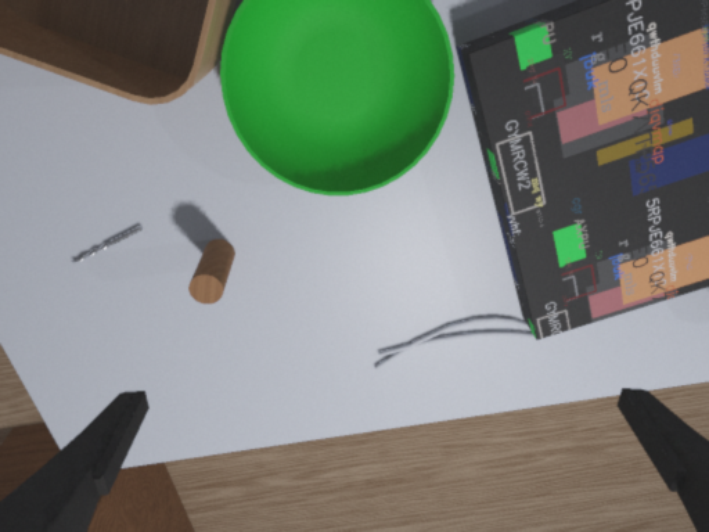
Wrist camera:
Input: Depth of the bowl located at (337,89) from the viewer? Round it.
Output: around 39cm
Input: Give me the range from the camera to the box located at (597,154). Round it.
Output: around 39cm
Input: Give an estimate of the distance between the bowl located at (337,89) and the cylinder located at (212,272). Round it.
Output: around 16cm
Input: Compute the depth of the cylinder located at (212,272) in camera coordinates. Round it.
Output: around 40cm
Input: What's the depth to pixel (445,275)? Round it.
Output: around 47cm
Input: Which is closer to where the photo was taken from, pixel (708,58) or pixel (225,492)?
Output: pixel (708,58)
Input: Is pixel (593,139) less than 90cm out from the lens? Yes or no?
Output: yes
